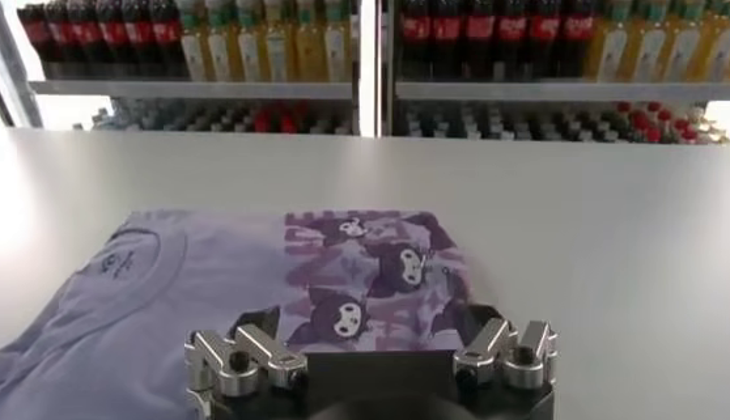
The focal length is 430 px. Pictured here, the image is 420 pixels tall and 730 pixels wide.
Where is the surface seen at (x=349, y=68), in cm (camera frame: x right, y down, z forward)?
(-3.7, -34.5, 105.3)

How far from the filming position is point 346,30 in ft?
3.352

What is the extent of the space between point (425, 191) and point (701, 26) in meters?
0.907

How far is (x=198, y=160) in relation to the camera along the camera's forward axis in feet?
1.660

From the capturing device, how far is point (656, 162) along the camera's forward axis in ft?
1.602

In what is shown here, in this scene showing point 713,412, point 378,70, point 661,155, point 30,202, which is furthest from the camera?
point 378,70

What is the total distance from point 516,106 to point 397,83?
455mm

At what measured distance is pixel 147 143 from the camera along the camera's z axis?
54.9cm

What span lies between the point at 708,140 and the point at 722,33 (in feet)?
0.808

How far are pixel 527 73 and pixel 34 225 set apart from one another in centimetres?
99.8

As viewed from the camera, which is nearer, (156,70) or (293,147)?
(293,147)

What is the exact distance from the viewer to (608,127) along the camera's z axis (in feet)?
3.799

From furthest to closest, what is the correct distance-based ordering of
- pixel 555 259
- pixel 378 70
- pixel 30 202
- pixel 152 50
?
pixel 152 50
pixel 378 70
pixel 30 202
pixel 555 259

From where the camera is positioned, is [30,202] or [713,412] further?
[30,202]

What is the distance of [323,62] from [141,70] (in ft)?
1.619

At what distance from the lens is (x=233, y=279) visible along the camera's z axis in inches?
11.67

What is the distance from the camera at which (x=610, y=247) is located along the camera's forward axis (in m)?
0.354

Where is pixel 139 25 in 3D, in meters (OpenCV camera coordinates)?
(-0.566, -0.462, 1.061)

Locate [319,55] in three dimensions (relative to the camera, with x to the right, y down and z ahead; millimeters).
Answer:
(-112, -380, 1058)

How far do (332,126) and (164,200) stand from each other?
34.36 inches

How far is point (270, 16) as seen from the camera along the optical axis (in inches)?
40.37

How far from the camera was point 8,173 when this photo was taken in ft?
1.567

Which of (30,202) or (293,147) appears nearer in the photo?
(30,202)
